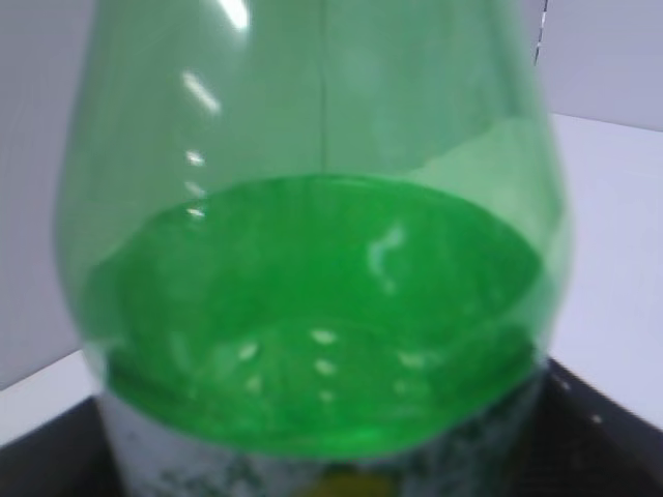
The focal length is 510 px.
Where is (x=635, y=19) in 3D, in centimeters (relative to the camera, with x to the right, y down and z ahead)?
(36.6, -26.2, 62.3)

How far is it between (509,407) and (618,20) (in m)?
0.68

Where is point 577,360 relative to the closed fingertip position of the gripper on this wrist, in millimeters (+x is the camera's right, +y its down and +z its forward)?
(130, 37, 160)

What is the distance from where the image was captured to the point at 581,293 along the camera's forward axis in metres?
0.34

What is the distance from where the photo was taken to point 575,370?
27.3 cm

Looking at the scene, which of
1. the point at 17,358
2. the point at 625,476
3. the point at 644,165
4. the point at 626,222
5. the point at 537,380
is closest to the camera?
the point at 625,476

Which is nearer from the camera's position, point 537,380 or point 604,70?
point 537,380

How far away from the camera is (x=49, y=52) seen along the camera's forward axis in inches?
9.61

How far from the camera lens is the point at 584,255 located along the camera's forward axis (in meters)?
0.38

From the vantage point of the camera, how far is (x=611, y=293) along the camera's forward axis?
1.118 ft

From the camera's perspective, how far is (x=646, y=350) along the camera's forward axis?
292 mm

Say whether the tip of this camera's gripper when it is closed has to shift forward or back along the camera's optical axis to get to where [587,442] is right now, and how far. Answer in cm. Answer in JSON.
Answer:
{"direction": "back", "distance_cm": 4.4}

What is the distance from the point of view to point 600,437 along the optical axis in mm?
76

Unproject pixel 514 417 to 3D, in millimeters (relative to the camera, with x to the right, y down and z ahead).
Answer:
(36, 37, 104)

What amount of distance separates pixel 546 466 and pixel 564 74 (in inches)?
27.86

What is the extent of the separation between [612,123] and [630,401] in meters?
0.54

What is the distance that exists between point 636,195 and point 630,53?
0.26 m

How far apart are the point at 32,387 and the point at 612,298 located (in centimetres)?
34.3

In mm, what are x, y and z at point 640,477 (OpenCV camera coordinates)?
(39, 31, 65)

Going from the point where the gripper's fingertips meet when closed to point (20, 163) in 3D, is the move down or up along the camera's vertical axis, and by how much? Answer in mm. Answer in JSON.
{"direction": "up", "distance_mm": 67}

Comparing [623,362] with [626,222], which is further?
[626,222]

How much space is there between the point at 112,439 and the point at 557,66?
2.443 ft

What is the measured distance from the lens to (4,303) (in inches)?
10.23

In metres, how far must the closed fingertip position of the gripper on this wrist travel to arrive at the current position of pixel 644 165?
0.57

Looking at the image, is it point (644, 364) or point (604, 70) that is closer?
point (644, 364)

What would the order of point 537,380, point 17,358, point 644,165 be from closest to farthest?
1. point 537,380
2. point 17,358
3. point 644,165

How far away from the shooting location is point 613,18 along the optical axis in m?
0.63
